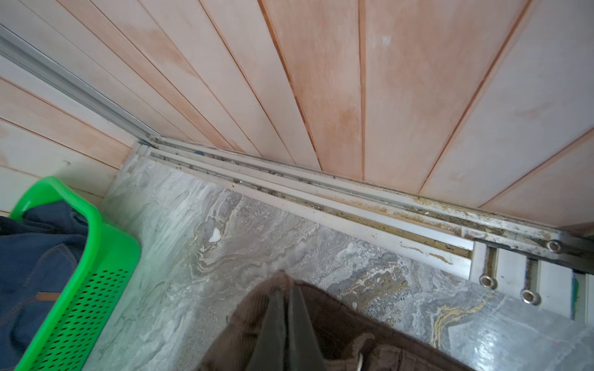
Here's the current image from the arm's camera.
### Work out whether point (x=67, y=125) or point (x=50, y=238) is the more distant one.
point (x=67, y=125)

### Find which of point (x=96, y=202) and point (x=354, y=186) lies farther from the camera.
point (x=96, y=202)

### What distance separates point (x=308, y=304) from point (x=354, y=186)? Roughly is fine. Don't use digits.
twenty-one centimetres

